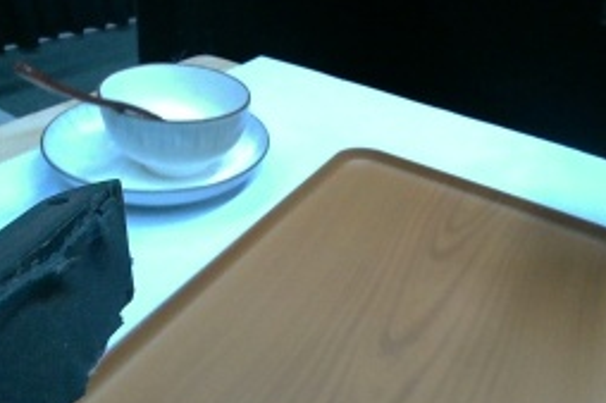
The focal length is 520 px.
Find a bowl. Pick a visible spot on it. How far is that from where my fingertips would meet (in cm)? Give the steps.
Where the fingertips would meet: pixel (373, 218), depth: about 11.4 cm
Bowl: pixel (196, 96), depth: about 45.3 cm
Ahead = object depth - fingertip depth = 45.3 - 11.4 = 33.9 cm
Right of the fingertips: about -12.5 cm
Down from the fingertips: about -8.4 cm
Distance = sqrt(ahead^2 + right^2 + down^2) = sqrt(33.9^2 + (-12.5)^2 + (-8.4)^2) = 37.1 cm
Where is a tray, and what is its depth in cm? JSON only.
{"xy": [404, 332], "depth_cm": 31.5}
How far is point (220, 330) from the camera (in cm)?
29.9
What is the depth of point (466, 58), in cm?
112.2
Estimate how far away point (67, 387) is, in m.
0.07
